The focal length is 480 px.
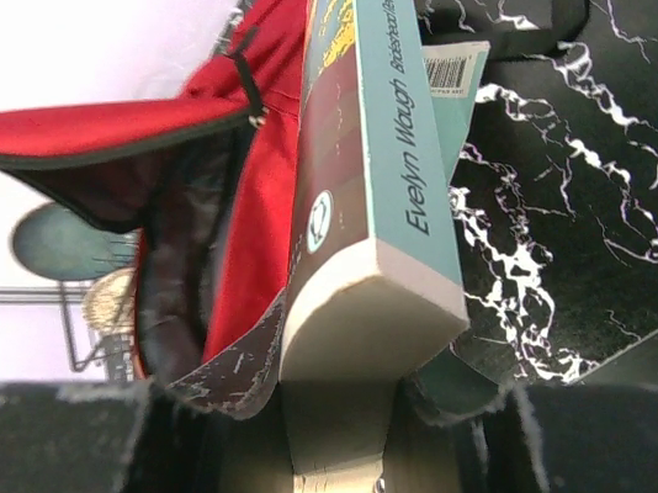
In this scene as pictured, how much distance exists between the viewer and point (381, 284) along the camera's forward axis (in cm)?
6.1

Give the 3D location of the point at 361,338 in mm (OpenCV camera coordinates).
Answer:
(5, 13, 69)

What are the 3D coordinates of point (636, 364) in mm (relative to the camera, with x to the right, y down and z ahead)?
(210, 80, 320)

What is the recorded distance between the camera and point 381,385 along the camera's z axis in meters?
0.078

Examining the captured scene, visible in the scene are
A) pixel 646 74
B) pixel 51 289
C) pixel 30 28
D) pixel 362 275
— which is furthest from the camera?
pixel 51 289

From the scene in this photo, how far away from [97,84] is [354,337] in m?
0.842

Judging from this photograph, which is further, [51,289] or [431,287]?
[51,289]

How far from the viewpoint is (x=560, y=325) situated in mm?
356

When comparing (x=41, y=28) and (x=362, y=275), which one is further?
(x=41, y=28)

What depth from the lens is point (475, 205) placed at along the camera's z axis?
16.44 inches

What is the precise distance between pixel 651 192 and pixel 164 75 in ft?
2.432

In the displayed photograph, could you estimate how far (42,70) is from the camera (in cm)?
72.1

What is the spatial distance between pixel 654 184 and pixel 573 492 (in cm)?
35.8

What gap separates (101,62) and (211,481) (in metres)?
0.841

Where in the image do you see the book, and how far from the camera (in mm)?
(365, 162), 72 mm

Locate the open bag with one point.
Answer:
(243, 187)

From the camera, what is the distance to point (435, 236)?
7.0 cm

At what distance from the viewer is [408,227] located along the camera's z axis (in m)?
0.068

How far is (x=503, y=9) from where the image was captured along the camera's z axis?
41.2 cm
